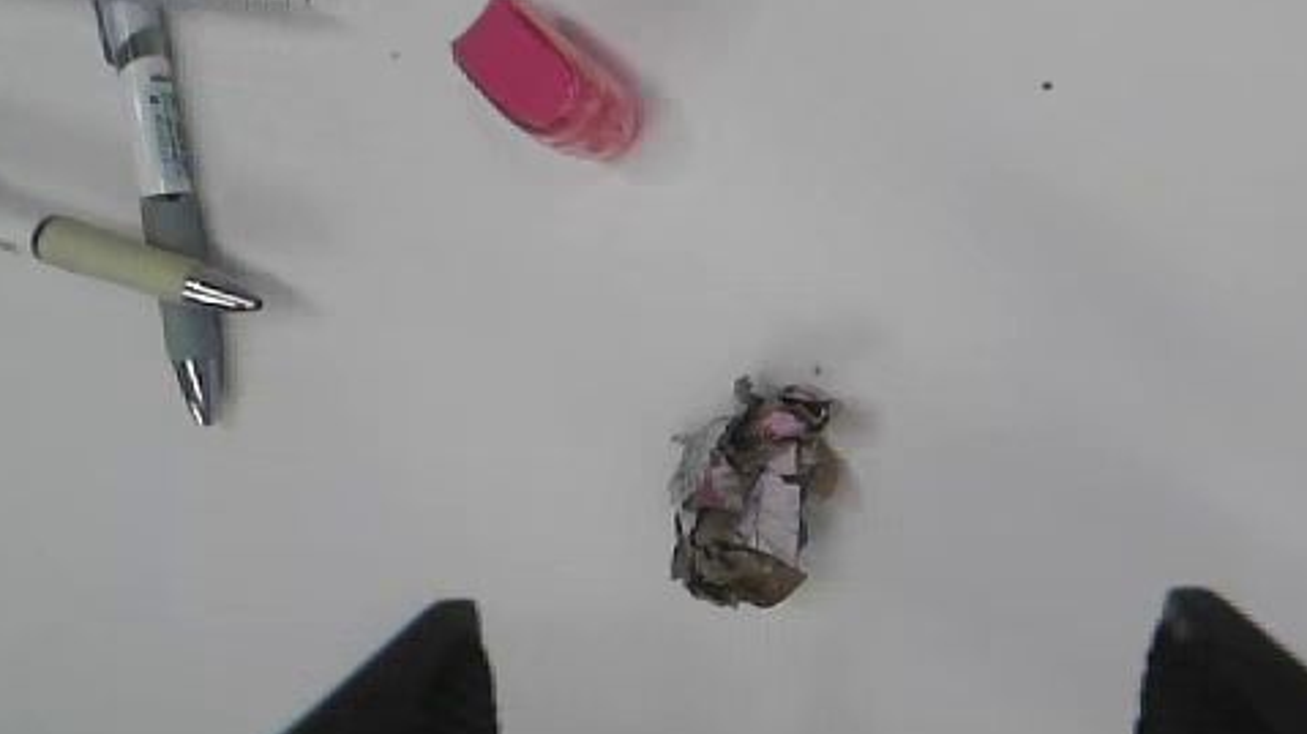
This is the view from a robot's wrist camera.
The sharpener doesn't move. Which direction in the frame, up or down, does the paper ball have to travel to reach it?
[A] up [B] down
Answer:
[A] up
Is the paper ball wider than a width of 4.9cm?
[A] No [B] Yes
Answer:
[A] No
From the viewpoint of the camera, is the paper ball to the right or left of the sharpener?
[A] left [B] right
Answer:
[B] right
